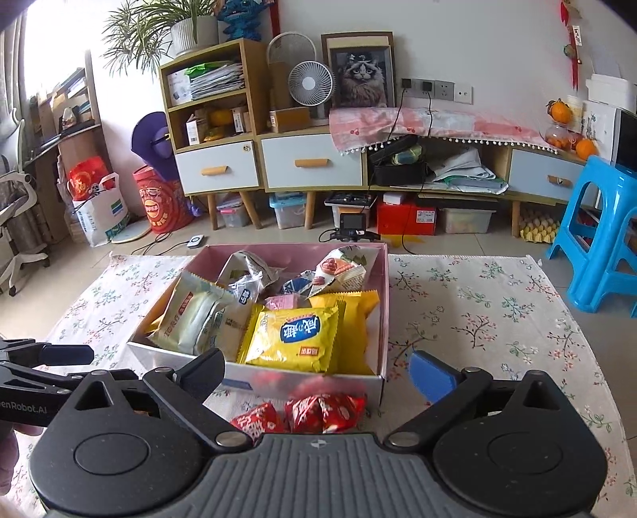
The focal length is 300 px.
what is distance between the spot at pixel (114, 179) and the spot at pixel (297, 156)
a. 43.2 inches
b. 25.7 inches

a

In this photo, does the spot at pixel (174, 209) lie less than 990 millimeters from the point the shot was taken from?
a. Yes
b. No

b

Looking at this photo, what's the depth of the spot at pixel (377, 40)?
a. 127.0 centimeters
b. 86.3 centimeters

b

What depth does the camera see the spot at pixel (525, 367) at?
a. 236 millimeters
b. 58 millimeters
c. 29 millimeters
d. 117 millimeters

a

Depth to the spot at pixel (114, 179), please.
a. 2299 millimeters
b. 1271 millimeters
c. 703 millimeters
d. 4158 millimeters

b

